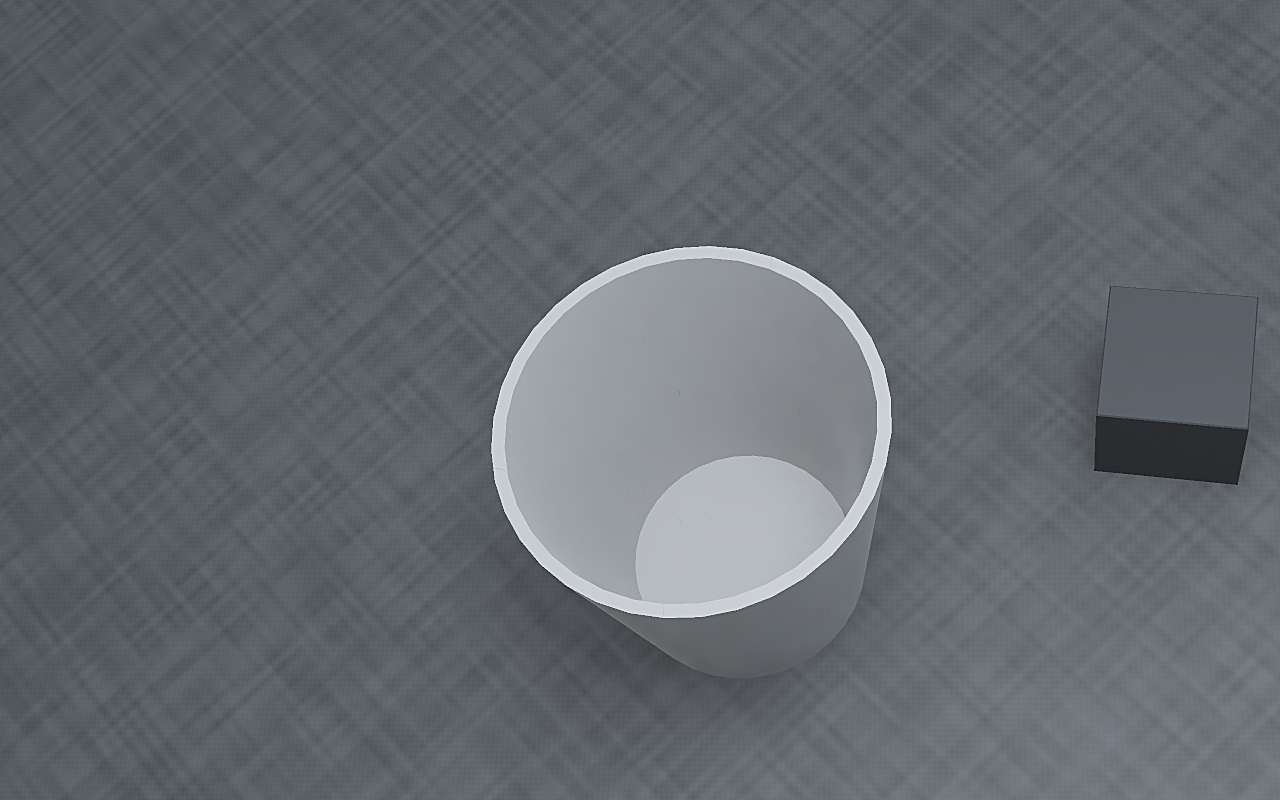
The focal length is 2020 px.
(1) In terms of distance from the camera, does the cup near (700, 454) exceed pixel (143, 133)? True or false?
Solution: False
(2) depth from camera for the cube near (1175, 384)
Solution: 473 millimeters
(3) How far away does pixel (82, 107) sit from the point where this was shot?
Solution: 613 millimeters
(4) What's the depth of pixel (356, 554) in this frame?
Solution: 533 millimeters
